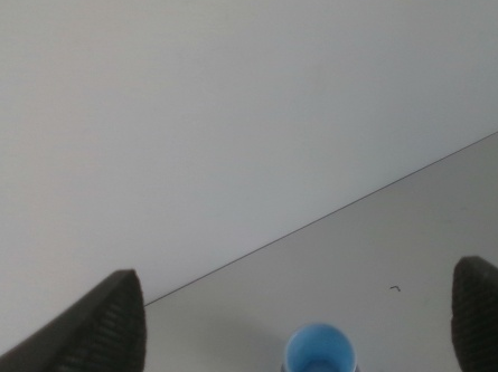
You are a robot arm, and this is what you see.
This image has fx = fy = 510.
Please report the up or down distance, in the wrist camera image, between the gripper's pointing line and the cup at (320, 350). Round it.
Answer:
30 centimeters down.
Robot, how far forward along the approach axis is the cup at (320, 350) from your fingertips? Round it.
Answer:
32 centimeters or so.
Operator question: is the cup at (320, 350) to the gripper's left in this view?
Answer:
No
